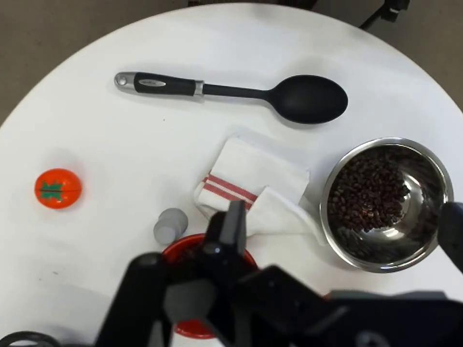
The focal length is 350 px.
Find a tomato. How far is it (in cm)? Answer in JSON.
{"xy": [59, 189], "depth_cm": 51.6}
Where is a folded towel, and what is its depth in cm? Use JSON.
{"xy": [265, 164], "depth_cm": 53.5}
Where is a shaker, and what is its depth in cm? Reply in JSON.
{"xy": [170, 225], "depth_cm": 50.8}
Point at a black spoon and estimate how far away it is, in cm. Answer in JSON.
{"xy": [308, 99], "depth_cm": 52.6}
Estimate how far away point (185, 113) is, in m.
0.54
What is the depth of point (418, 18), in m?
1.27
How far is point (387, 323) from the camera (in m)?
0.09
